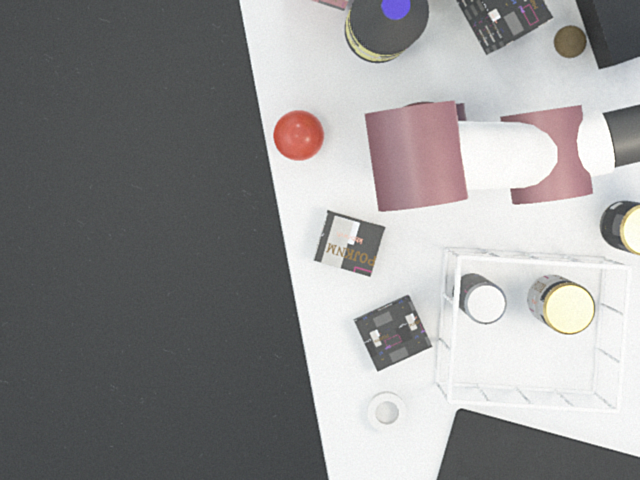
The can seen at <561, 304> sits 1.7 m from the camera.
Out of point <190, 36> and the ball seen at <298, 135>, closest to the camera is the ball seen at <298, 135>.
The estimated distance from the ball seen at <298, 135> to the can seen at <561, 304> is 0.4 m.
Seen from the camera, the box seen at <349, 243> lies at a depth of 1.8 m.
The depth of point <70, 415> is 2.7 m.
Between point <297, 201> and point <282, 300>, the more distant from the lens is point <282, 300>.
